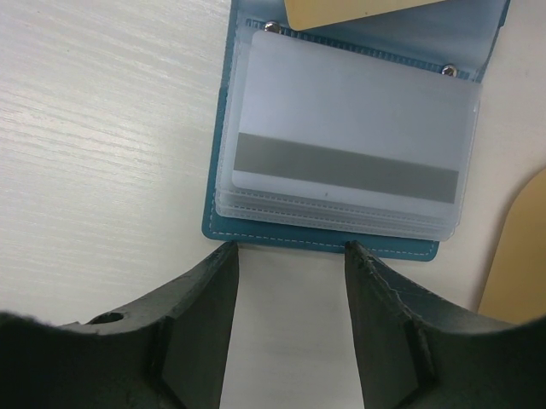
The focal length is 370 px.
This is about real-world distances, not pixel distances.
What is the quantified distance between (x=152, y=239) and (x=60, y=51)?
7.3 centimetres

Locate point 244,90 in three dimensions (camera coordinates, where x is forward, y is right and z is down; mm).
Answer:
(122, -9, -37)

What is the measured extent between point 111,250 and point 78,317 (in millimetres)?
32

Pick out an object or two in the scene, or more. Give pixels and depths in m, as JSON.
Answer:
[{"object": "open wallet", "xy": [220, 170], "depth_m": 0.127}]

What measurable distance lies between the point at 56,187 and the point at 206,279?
0.251 ft

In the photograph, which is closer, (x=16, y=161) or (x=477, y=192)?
(x=16, y=161)

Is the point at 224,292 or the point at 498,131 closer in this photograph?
the point at 224,292

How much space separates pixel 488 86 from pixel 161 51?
0.430 ft

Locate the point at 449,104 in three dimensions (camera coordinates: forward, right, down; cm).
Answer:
(13.4, 6.6, -3.7)

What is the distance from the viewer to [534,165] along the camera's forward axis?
162 millimetres

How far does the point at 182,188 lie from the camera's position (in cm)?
14.5

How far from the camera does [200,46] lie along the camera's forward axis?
0.133 m

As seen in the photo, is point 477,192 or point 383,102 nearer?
point 383,102

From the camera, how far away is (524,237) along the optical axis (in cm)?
14.8

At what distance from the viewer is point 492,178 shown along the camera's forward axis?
0.160 m

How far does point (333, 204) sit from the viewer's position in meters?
0.132

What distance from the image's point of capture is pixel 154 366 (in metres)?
0.062

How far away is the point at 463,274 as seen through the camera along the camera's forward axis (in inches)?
6.76
